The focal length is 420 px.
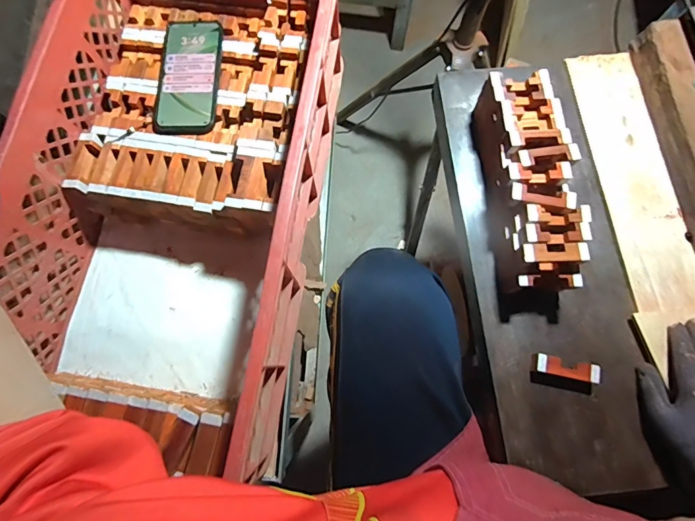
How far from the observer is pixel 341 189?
1.429 meters

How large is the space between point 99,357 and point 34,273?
13.4cm

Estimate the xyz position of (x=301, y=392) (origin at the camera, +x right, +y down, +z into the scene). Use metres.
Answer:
(-0.132, 0.376, 1.187)

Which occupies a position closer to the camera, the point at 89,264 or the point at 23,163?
the point at 23,163

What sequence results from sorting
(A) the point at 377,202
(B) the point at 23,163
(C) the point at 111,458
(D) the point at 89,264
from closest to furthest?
(C) the point at 111,458, (B) the point at 23,163, (D) the point at 89,264, (A) the point at 377,202

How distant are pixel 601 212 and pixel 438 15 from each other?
4.644 feet

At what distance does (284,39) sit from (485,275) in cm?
42.0

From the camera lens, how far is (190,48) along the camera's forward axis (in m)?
0.554

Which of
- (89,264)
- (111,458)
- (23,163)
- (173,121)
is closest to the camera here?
(111,458)

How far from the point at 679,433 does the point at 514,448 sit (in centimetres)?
18.3

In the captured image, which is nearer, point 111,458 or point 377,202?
point 111,458

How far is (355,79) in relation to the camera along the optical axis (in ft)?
5.492

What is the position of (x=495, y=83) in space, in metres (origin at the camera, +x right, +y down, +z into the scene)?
(0.200, -0.240, 0.561)

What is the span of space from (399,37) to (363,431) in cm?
147.0

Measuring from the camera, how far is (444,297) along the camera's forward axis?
53.0 centimetres

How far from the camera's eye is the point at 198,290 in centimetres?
57.0

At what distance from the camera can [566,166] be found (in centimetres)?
52.9

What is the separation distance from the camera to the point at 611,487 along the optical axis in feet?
1.675

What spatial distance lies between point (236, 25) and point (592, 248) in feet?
1.959

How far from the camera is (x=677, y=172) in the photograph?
606 mm

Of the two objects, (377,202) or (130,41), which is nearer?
(130,41)

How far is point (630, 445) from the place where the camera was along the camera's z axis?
1.732ft

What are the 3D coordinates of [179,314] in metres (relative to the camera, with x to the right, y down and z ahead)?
(-0.228, 0.073, 0.562)
